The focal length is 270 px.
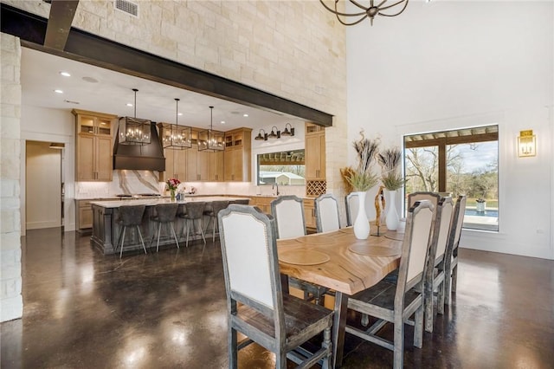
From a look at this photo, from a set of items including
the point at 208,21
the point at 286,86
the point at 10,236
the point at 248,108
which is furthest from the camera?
the point at 248,108

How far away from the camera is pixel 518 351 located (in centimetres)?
198

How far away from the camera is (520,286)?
10.5 feet

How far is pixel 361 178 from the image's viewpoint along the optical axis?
2465 millimetres

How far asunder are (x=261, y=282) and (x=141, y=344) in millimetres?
1356

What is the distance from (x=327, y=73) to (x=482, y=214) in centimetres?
424

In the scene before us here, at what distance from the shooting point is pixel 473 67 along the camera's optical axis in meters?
4.92

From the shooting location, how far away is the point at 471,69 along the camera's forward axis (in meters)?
4.95

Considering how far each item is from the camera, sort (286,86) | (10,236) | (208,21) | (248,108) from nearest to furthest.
(10,236), (208,21), (286,86), (248,108)

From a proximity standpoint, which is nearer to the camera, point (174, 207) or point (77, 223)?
point (174, 207)

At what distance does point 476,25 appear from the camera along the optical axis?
4.88 meters

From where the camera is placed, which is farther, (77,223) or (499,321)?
(77,223)

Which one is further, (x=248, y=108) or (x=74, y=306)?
(x=248, y=108)

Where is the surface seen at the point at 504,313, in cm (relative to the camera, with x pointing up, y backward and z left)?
(-121, -255, -214)

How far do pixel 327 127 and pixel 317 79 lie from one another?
1.19m

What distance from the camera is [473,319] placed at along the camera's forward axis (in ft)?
8.00

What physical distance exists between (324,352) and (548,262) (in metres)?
4.56

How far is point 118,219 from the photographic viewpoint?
187 inches

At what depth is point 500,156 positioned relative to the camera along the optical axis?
184 inches

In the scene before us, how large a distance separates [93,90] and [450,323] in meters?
6.57

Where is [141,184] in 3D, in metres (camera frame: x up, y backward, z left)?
(0.01, -8.05, 4.03)

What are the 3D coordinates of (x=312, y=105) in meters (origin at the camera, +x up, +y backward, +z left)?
(1.66, -5.68, -0.74)

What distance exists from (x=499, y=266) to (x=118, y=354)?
4.83m
